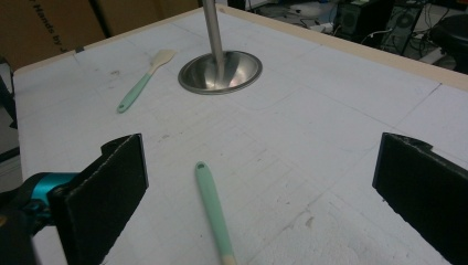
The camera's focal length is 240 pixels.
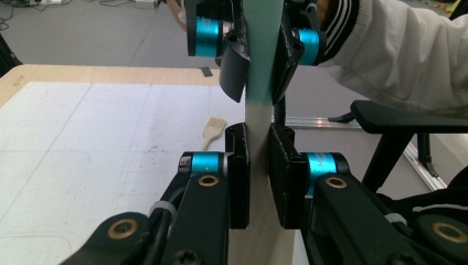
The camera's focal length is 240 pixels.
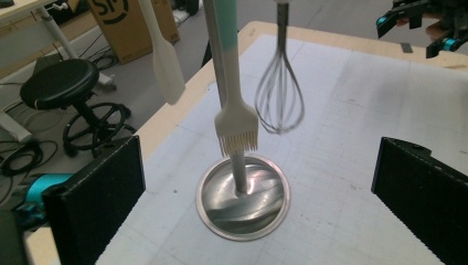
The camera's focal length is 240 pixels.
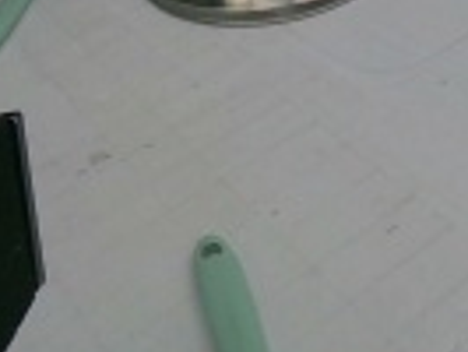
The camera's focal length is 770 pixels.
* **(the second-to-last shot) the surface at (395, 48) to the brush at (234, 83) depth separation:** 40.1 cm.
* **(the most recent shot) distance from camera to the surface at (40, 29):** 40.5 cm.
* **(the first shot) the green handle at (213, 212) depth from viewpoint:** 22.0 cm.
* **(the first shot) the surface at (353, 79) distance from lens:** 36.1 cm.
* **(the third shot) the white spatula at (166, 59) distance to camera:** 21.3 cm.
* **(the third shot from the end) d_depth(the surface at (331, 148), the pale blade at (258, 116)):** 117.1 cm.
